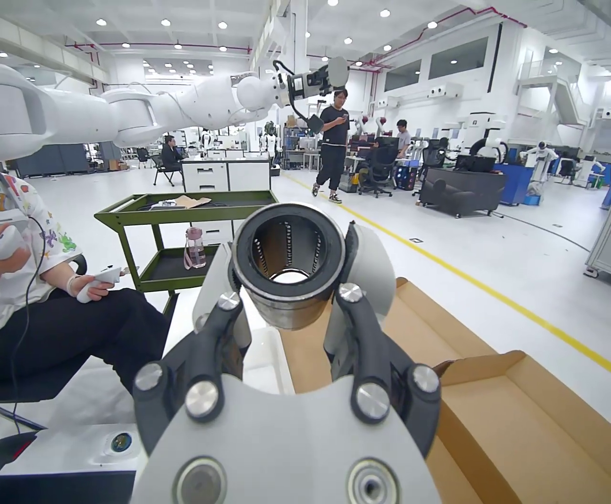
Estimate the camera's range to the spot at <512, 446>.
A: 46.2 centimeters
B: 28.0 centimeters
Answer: B
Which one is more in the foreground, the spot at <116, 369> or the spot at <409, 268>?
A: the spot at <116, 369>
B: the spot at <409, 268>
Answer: A
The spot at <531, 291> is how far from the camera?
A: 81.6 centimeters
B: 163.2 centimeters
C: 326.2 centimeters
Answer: B
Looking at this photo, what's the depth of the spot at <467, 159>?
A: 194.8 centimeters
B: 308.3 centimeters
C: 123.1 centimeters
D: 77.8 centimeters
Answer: B
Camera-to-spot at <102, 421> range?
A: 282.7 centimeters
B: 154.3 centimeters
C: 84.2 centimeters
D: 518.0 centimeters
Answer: C
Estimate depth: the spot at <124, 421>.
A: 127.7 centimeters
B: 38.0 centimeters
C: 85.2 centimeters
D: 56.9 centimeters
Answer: C
